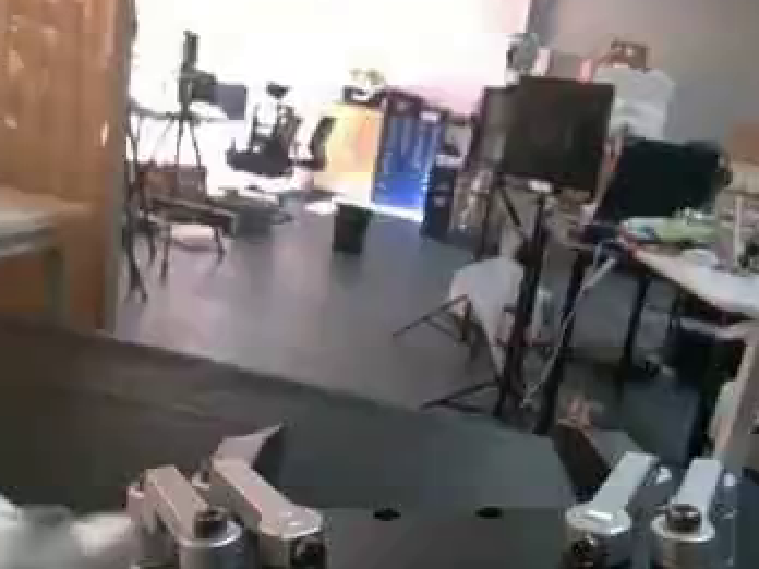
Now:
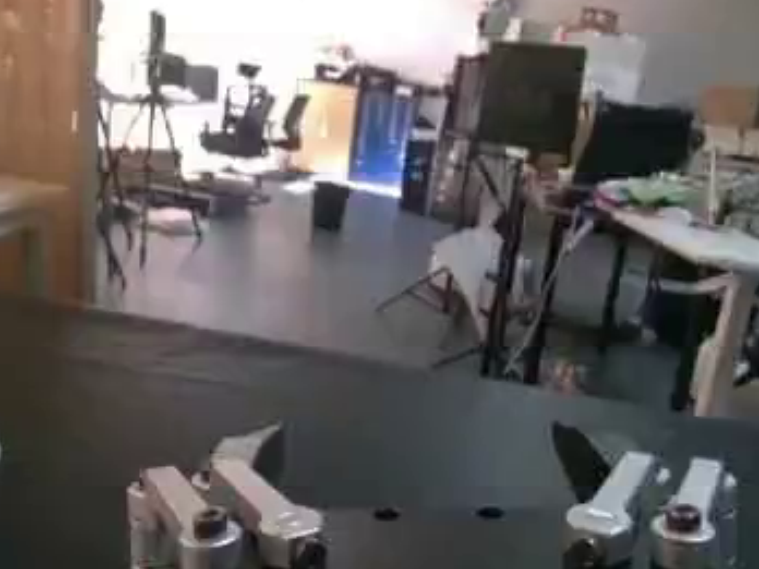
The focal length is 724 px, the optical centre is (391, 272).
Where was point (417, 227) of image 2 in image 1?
[438, 253]
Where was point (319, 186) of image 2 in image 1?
[341, 208]
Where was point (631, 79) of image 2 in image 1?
[658, 115]
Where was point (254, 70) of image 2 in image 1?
[282, 91]
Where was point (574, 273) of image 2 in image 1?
[594, 307]
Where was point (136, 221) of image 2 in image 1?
[160, 235]
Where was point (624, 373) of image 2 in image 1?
[642, 412]
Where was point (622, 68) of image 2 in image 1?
[649, 104]
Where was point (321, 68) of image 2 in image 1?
[349, 91]
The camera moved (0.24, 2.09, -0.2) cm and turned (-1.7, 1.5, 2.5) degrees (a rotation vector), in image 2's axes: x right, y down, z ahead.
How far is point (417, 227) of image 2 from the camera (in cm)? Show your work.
Match in image 1: (438, 253)
Lens distortion: small
With the camera's turn undone = (438, 253) rotated by (1.7, -1.5, -2.5) degrees = (418, 230)
Disparity in y = 230 − 227 = 3 px, too small to triangulate
Depth by eye ≈ 603.0 cm
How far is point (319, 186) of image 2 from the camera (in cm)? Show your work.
Match in image 1: (341, 208)
Lens distortion: small
With the camera's turn undone = (341, 208) rotated by (1.7, -1.5, -2.5) degrees = (319, 189)
Disparity in y = 189 − 186 = 3 px, too small to triangulate
Depth by eye ≈ 542.1 cm
